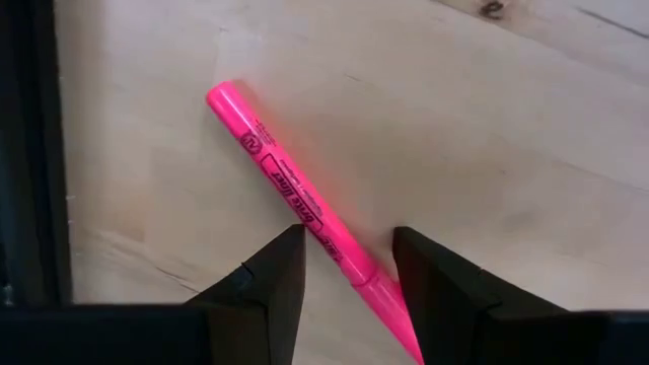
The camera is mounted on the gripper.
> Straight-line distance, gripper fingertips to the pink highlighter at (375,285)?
Around 0.015 metres.
